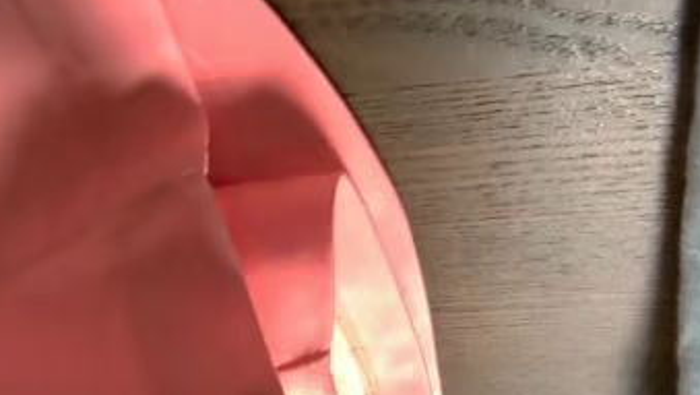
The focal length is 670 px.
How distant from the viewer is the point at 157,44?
4.28 inches

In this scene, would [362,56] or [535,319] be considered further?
[535,319]

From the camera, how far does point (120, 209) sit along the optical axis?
129mm

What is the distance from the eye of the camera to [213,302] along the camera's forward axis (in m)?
0.131

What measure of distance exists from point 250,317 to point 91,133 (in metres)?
0.046

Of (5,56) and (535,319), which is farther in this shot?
(535,319)

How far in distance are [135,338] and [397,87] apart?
0.075 m

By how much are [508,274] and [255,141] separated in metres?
0.070

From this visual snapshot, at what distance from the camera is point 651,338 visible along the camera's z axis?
17.7 centimetres

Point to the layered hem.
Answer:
(323, 354)

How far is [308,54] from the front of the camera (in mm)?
113

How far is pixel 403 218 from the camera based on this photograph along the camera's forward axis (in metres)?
0.140

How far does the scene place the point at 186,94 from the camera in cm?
11.4

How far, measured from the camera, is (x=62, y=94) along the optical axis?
114 mm

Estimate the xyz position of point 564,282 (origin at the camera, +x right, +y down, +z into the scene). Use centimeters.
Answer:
(4.9, 2.0, 16.0)

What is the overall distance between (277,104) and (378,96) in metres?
0.018

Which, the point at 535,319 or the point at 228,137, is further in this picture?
the point at 535,319

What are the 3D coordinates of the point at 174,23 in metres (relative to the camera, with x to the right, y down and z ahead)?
(-0.028, -0.028, 0.107)
